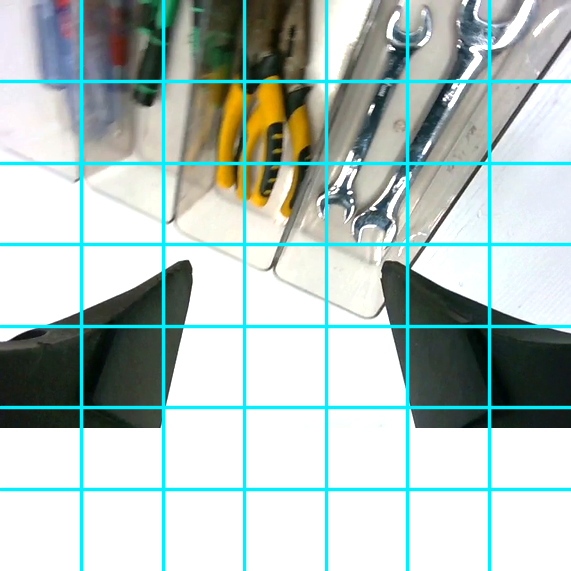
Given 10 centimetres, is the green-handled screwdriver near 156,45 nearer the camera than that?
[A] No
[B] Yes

[A] No

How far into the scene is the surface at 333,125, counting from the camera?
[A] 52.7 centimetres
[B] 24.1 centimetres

[B] 24.1 centimetres

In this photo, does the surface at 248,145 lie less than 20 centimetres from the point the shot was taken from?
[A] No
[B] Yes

[A] No

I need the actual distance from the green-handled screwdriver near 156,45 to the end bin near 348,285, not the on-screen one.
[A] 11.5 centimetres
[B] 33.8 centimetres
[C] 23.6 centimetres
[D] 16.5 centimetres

[C] 23.6 centimetres

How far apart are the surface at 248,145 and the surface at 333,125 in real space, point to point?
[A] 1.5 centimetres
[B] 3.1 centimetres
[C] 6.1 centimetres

[C] 6.1 centimetres

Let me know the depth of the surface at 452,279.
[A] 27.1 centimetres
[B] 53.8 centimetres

[A] 27.1 centimetres

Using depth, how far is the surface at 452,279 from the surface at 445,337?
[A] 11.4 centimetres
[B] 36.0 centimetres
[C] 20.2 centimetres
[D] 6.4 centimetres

[C] 20.2 centimetres

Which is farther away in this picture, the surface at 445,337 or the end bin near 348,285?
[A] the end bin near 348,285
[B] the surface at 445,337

[A] the end bin near 348,285

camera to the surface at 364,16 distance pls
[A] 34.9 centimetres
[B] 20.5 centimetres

[B] 20.5 centimetres

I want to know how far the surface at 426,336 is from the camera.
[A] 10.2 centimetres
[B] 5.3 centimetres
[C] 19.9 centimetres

[A] 10.2 centimetres

